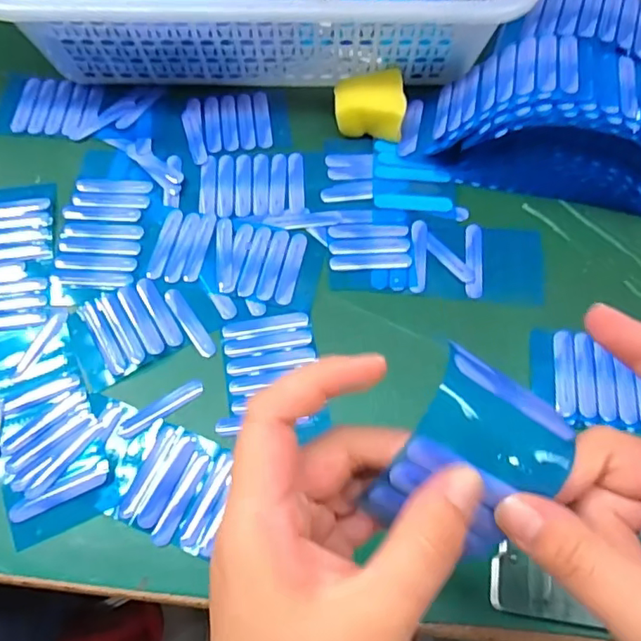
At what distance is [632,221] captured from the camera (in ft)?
1.161

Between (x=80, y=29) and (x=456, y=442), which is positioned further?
(x=80, y=29)

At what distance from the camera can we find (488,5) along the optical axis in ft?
1.124

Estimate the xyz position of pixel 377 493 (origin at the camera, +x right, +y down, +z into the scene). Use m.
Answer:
(0.020, 0.059, 0.181)

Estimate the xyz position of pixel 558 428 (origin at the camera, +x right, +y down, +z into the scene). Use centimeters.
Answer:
(8.3, 3.8, 18.6)

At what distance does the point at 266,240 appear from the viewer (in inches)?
13.78

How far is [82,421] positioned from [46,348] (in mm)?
53

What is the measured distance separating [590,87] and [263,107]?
216 mm

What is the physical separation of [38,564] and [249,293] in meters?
0.182

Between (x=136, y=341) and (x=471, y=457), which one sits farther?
(x=136, y=341)

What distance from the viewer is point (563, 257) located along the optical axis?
0.341 m

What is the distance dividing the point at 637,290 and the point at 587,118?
10.8cm

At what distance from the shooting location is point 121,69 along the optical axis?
38.6 cm

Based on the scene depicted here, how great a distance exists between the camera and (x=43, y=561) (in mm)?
269

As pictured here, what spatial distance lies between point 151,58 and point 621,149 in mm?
305

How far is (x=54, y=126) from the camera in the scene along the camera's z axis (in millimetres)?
394

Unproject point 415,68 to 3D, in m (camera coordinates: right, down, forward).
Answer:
(0.066, -0.175, 0.385)

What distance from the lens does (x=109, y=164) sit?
0.379m

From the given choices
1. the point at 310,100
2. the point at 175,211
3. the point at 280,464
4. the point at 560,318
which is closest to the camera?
the point at 280,464

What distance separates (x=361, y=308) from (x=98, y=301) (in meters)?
0.160

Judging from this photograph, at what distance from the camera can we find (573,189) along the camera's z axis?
35.6 centimetres

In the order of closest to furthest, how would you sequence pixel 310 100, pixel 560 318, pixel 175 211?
pixel 560 318
pixel 175 211
pixel 310 100

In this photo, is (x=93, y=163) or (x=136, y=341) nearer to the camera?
(x=136, y=341)
